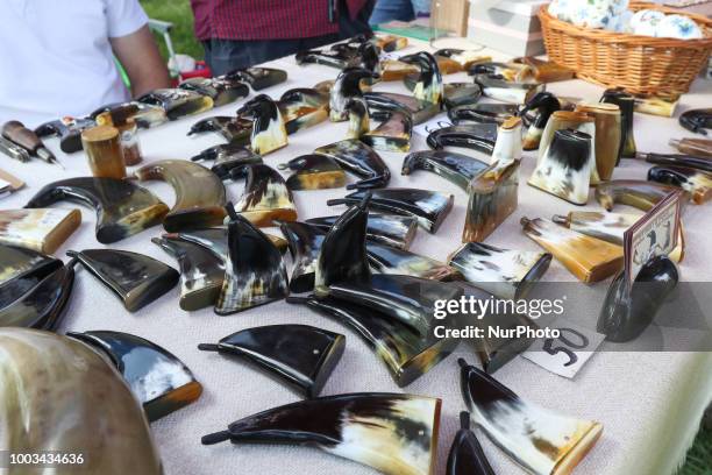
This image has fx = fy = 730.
How far from the camera would you say the white paper tag at (564, 348) is? Answer: Approximately 0.560 meters
what depth is the decorated egg at (678, 28) at Answer: Approximately 0.968 meters
How far away does the spot at pixel (144, 47) sit from the point where this was shot? Answer: Approximately 1.251 meters
If I'm looking through this camera, how far away is the spot at pixel (421, 220)? Answer: Approximately 0.710 meters
How far off is the spot at pixel (648, 49) from whoever took this picture? Answer: Approximately 0.951 meters
what is distance of the spot at pixel (481, 8) to the camera Answer: Approximately 1.242 meters
